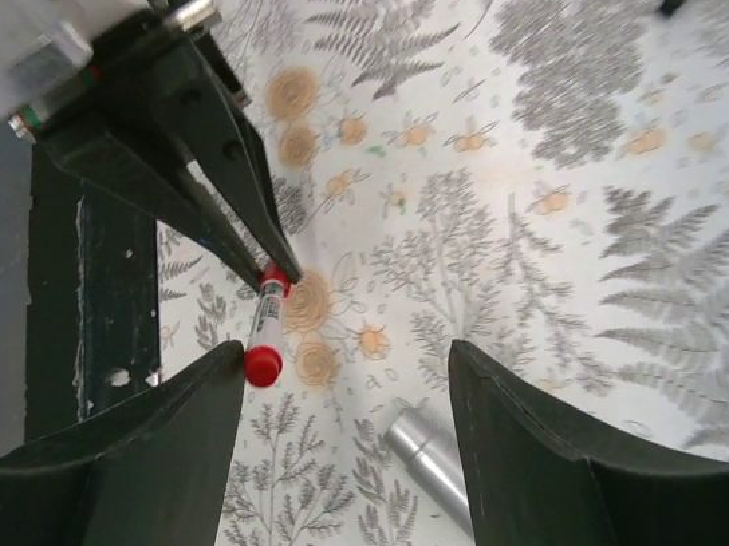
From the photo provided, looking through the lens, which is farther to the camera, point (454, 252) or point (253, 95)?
point (253, 95)

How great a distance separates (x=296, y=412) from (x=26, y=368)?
22.9 centimetres

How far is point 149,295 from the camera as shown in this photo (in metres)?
0.375

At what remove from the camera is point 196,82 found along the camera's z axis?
171 mm

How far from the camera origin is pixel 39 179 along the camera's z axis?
425 mm

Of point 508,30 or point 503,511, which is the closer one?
point 503,511

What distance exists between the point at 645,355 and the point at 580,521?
0.241m

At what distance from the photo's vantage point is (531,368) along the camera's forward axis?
0.950 ft

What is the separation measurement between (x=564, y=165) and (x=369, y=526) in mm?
236

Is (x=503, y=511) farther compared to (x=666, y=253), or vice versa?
(x=666, y=253)

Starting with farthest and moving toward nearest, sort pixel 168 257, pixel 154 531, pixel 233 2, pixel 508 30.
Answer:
1. pixel 233 2
2. pixel 168 257
3. pixel 508 30
4. pixel 154 531

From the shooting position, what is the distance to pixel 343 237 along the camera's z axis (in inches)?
13.25

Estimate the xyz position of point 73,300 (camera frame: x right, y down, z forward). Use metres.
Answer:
(-0.221, 0.021, 0.392)

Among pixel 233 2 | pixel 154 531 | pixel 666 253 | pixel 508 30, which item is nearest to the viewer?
pixel 154 531

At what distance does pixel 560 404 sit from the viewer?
0.100 metres

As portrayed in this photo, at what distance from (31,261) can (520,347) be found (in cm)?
37.6

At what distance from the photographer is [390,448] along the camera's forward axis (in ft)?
0.936

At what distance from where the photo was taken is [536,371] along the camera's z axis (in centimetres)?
28.8

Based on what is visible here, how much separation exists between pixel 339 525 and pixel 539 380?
0.466ft

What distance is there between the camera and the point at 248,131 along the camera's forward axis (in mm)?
243

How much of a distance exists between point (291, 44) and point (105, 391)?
0.282 metres

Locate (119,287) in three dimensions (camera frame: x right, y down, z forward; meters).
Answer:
(-0.181, 0.010, 0.383)

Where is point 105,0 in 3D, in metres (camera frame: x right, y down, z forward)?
(-0.078, -0.082, 0.157)
